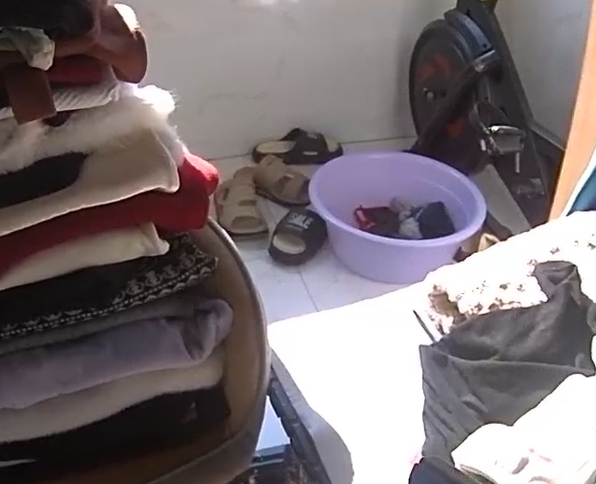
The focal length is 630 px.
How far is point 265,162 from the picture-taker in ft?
6.38

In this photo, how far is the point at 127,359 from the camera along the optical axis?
629 mm

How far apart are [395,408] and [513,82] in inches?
45.42

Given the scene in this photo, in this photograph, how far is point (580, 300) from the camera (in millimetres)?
660

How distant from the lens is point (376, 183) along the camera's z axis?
1.86 m

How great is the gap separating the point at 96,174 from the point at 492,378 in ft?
1.47

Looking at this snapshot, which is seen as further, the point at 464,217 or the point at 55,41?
the point at 464,217

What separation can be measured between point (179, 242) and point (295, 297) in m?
0.94

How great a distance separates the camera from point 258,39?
1985 millimetres

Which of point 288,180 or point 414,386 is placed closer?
point 414,386

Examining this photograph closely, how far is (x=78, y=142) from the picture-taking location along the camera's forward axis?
0.60 m

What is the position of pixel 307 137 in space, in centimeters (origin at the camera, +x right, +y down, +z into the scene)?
(3.5, -34.3, 211.8)

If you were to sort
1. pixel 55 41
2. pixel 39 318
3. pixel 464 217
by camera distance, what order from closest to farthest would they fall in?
1. pixel 55 41
2. pixel 39 318
3. pixel 464 217

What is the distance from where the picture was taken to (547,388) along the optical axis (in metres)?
0.60

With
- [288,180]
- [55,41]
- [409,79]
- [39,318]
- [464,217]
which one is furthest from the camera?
[409,79]

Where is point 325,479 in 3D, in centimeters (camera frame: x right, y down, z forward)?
(3.0, 22.4, 58.7)

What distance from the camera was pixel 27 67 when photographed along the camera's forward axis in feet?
1.72

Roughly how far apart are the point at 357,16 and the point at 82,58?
5.336ft

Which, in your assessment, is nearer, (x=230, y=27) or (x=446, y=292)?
(x=446, y=292)

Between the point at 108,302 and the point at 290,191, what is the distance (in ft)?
4.30

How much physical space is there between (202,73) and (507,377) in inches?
63.15

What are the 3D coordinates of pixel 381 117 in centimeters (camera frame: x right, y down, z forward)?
(30.1, -44.1, 225.3)

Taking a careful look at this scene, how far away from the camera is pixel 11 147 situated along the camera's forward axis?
557 mm
